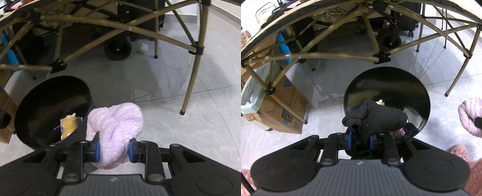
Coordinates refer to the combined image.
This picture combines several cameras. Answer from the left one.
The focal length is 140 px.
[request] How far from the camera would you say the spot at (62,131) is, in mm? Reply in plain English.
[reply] Relative to the camera, the spot at (62,131) sits at a depth of 488 mm.
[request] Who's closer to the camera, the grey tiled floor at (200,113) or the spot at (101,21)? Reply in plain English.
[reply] Of the two, the grey tiled floor at (200,113) and the spot at (101,21), the one nearest the camera is the spot at (101,21).
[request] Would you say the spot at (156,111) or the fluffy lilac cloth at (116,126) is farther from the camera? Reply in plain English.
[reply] When the spot at (156,111) and the fluffy lilac cloth at (116,126) are compared by camera distance, the farther is the spot at (156,111).
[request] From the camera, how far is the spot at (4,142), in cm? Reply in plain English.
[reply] Looking through the camera, the spot at (4,142) is about 53.7 cm away.
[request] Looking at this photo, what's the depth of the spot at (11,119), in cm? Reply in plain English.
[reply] From the viewpoint of this photo, the spot at (11,119) is 58.8 cm away.
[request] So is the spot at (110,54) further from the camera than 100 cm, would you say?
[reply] No
